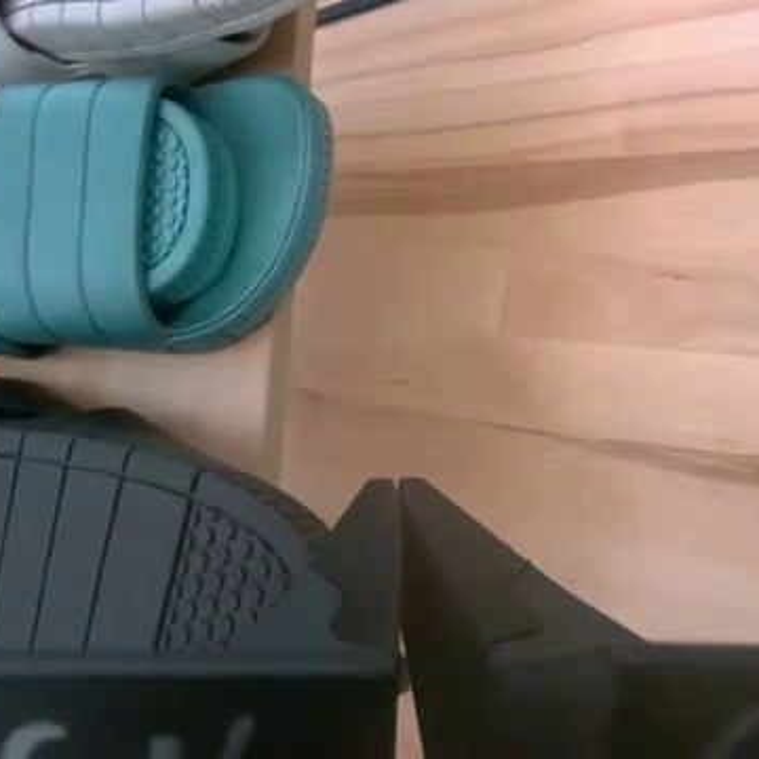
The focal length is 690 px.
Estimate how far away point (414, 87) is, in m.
0.414
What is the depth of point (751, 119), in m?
0.308
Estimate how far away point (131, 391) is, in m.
0.311
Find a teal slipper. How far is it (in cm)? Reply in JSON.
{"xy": [95, 220], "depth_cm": 24.5}
